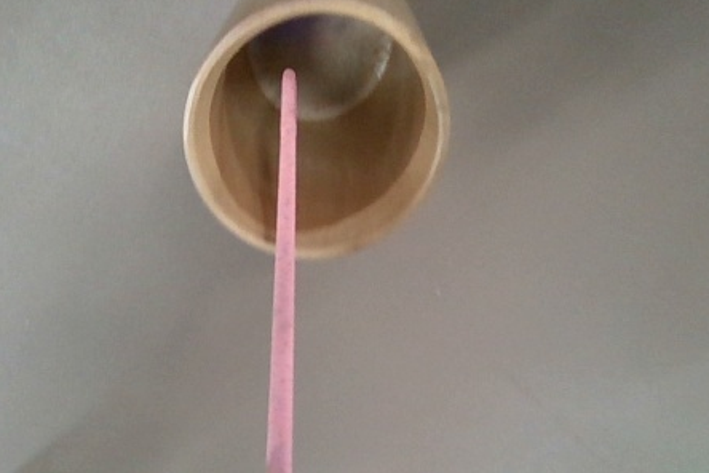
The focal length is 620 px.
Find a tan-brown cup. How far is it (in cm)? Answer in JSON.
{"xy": [360, 136], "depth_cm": 26.6}
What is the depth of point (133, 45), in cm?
29.2
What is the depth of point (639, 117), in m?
0.309
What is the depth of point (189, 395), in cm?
44.0
